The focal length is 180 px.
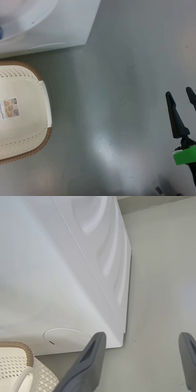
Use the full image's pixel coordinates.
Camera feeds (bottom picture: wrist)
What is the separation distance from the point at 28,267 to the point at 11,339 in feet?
0.82

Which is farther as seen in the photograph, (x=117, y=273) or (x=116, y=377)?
(x=117, y=273)

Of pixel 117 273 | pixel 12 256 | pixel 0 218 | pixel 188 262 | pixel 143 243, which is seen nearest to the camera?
pixel 0 218

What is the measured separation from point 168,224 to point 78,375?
2.456 ft

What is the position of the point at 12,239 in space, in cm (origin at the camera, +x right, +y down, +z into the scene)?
(-9.8, -6.3, 24.2)

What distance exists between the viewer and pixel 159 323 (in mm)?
439

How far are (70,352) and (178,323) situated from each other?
0.28 meters

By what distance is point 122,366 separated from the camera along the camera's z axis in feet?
1.35

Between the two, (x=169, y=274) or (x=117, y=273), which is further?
(x=169, y=274)

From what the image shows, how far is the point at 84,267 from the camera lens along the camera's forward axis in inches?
11.96

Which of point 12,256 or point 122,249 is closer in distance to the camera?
point 12,256

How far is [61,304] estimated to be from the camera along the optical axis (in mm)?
323

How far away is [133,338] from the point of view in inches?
17.47

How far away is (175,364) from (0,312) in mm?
358

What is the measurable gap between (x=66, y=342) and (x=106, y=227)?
0.28 metres

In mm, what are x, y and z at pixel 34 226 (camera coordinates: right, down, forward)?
(-68, -74, 223)

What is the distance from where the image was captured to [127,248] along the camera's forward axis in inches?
23.25

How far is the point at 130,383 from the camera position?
1.246ft

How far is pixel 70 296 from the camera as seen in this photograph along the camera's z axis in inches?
11.96

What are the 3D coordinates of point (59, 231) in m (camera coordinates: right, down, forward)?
(-0.048, -0.081, 0.257)

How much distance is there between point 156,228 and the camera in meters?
0.71

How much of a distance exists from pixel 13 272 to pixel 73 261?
0.275 feet

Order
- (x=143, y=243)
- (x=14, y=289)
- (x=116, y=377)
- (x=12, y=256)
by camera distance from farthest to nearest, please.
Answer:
(x=143, y=243), (x=116, y=377), (x=14, y=289), (x=12, y=256)
